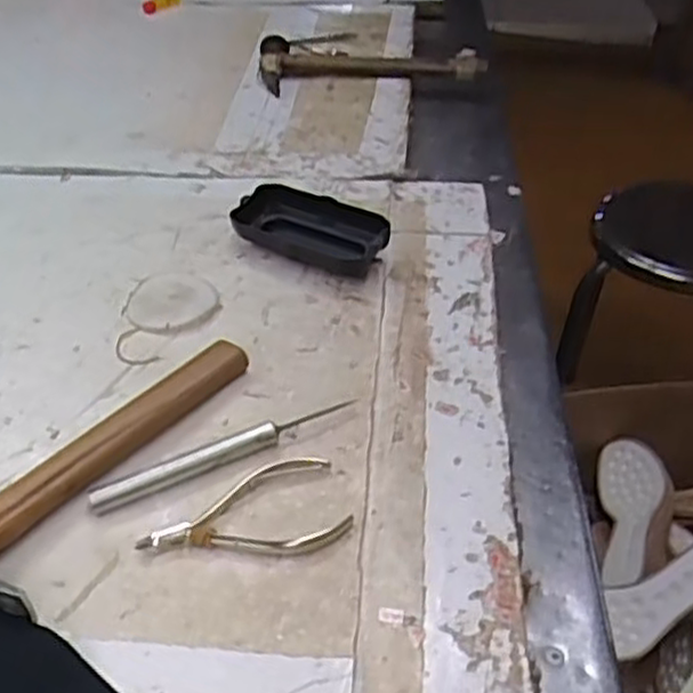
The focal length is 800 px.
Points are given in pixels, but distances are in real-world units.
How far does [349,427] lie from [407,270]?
0.156m

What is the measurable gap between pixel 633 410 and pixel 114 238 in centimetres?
71.9

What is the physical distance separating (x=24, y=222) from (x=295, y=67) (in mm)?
327

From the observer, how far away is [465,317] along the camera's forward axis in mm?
517

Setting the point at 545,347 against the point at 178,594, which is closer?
the point at 178,594

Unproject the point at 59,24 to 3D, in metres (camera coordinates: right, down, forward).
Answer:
(-0.329, -0.369, 0.915)

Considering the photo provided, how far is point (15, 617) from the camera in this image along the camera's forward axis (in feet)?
1.149

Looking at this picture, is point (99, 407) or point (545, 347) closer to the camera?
point (99, 407)

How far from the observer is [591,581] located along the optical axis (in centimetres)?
38.7

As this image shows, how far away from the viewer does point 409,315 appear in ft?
1.701

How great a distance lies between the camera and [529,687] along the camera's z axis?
33.3 cm

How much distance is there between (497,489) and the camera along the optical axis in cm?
41.3

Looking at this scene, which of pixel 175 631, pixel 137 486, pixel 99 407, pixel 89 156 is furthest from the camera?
pixel 89 156

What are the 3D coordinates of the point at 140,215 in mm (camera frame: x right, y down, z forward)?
(-159, -102, 618)

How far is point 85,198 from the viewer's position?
2.097 feet

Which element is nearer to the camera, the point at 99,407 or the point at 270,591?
the point at 270,591

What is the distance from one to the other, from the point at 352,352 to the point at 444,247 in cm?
13.1

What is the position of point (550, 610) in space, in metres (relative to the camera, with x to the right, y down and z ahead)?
(0.096, 0.123, 0.376)

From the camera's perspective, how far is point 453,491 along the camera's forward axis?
1.350ft

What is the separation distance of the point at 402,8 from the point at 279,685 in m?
0.813

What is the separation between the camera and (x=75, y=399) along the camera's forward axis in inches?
18.45

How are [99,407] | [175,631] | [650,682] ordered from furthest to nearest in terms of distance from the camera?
1. [650,682]
2. [99,407]
3. [175,631]

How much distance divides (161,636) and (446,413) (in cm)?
19.3
